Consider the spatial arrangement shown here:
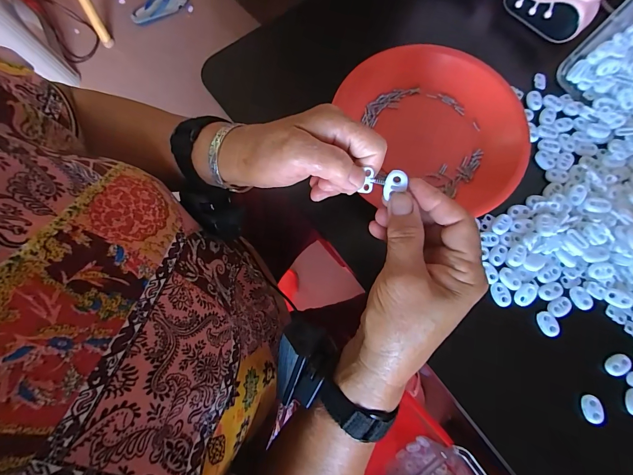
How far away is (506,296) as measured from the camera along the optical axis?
31.3 cm

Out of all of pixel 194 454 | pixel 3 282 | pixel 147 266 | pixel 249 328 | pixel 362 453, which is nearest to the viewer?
pixel 3 282

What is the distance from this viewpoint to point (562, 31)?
369 mm

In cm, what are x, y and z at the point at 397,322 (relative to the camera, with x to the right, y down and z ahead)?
(5.0, 5.2, 20.4)

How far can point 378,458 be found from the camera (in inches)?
21.06

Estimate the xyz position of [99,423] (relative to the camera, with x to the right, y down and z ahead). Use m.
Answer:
(-0.101, 0.086, 0.155)

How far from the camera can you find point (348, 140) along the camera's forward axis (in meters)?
0.228

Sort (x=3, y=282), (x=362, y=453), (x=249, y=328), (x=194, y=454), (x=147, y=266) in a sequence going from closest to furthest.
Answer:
(x=3, y=282), (x=194, y=454), (x=147, y=266), (x=362, y=453), (x=249, y=328)

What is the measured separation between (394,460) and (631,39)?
0.621 metres

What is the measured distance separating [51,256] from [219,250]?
14.0cm

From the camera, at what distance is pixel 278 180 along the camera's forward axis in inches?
9.06

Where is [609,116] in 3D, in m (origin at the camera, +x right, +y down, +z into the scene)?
(0.308, -0.127, 0.349)

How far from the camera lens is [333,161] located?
0.218 metres

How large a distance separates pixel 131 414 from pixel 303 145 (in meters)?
0.176

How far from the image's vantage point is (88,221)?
0.660 ft

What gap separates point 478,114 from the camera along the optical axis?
0.361 meters

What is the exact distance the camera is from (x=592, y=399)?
0.955 feet

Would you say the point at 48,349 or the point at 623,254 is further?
the point at 623,254

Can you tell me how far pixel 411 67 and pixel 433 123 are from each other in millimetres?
66

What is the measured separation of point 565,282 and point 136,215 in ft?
1.238

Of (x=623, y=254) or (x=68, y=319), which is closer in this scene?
(x=68, y=319)

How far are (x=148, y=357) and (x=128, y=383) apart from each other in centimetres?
1.7

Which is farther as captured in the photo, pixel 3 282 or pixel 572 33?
pixel 572 33
